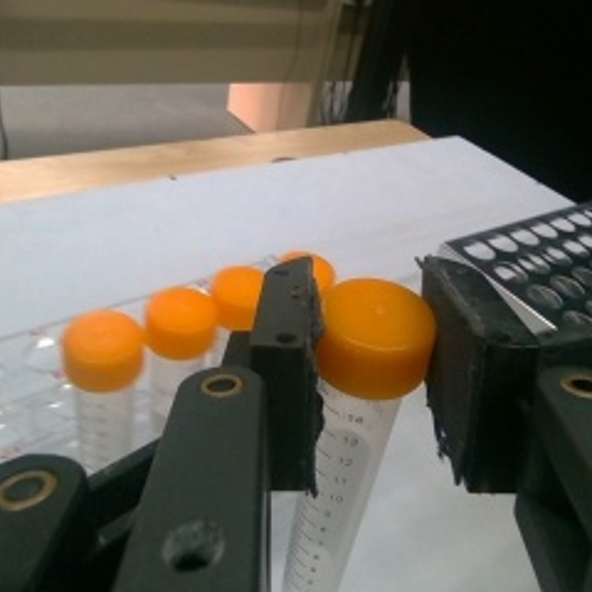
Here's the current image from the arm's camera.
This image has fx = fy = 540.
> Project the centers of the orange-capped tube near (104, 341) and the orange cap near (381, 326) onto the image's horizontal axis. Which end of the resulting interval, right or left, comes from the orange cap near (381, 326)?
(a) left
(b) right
b
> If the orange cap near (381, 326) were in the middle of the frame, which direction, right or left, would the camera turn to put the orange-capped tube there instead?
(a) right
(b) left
b
